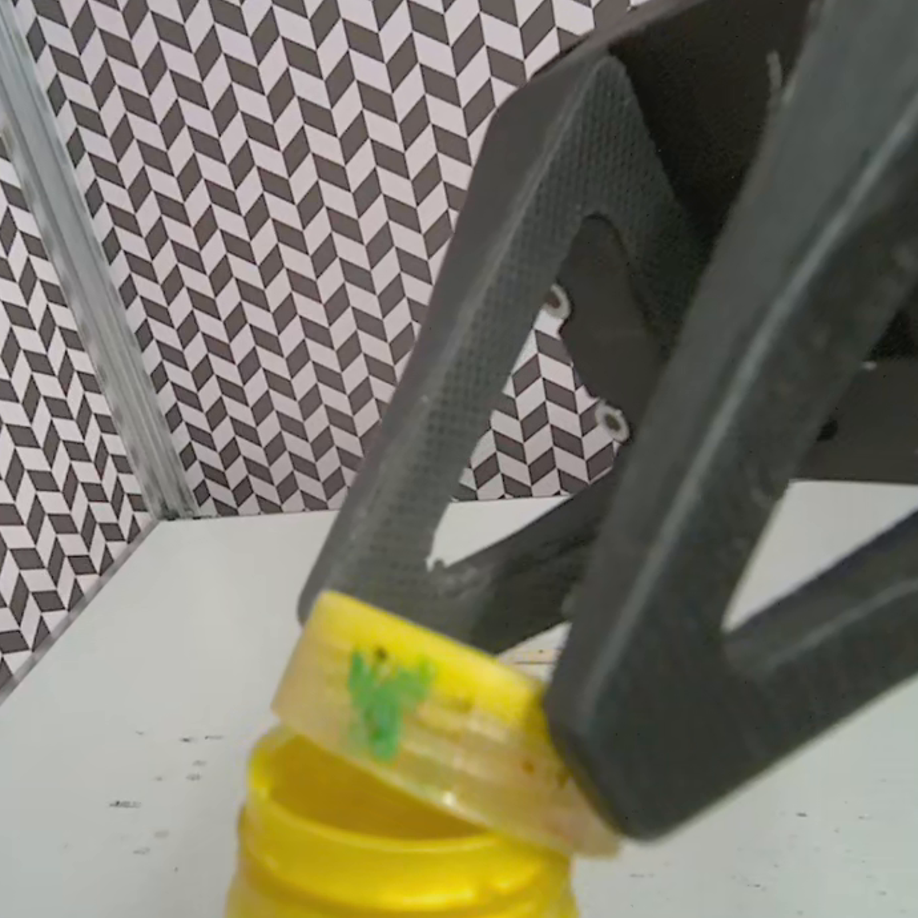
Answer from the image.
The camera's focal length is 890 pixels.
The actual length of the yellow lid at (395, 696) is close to 2.6 cm.
